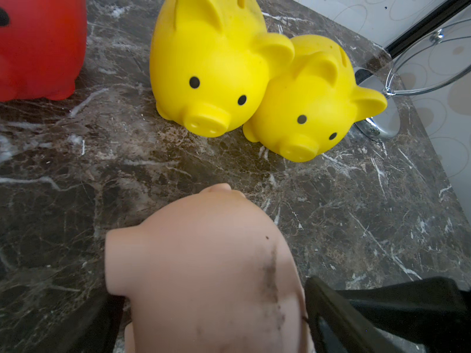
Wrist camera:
1. fingertips—the red piggy bank located at (x=3, y=49) distance? (Unit: centimeters)
15.1
